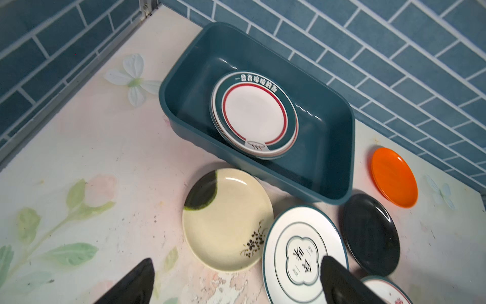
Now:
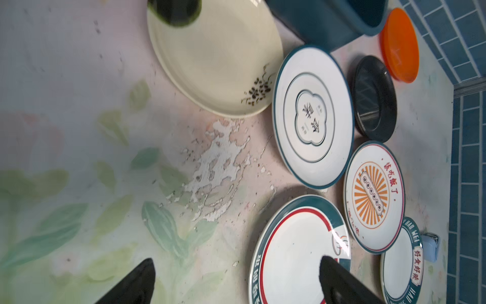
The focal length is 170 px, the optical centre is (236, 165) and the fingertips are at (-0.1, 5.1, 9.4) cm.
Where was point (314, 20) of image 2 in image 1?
[295, 192]
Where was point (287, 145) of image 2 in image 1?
[277, 290]
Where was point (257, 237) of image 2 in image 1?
out of view
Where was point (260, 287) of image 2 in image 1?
out of view
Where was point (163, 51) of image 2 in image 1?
[188, 228]
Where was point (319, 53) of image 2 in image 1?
[305, 208]
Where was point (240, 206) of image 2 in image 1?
out of view
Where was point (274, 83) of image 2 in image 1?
[266, 237]
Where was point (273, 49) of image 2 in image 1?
[266, 209]
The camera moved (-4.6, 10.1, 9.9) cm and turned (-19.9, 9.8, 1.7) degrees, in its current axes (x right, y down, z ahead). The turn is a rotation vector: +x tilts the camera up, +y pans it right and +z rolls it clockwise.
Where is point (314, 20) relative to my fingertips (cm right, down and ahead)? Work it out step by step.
Match in image 1: (295, 192)
Lens distortion: small, but non-square pixels can throw off triangulation
Depth by eye: about 21.0 cm
Right of the camera: about 9.6 cm
Down from the camera: about -16.8 cm
From the fingertips = (right, down, depth) - fingertips = (9.6, -16.8, 21.0) - (-0.1, 5.1, 9.4) = (9.7, -21.9, 11.6) cm
Would the fingertips close on that exact spot? no
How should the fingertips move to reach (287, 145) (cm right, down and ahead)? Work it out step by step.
Match in image 1: (277, 290)
Lens distortion: small, but non-square pixels can throw off triangulation
Depth by eye: about 22.1 cm
Right of the camera = (x - centre x) * depth / focal length = (287 - 236) * 22.1 / 170 = 6.6 cm
Down from the camera = (y - centre y) * depth / focal length = (145 - 165) * 22.1 / 170 = -2.6 cm
From the fingertips = (right, down, depth) - fingertips = (6.6, -2.6, 22.1) - (-0.1, 5.1, 9.4) = (6.7, -7.7, 12.7) cm
Would the fingertips close on that exact spot? no
